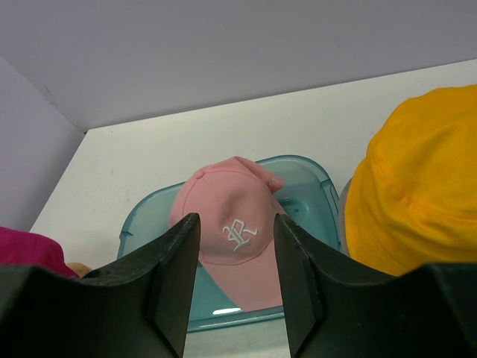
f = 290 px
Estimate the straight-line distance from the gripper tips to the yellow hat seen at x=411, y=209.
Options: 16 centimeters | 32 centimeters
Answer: 16 centimeters
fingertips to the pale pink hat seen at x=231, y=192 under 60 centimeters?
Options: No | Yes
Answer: Yes
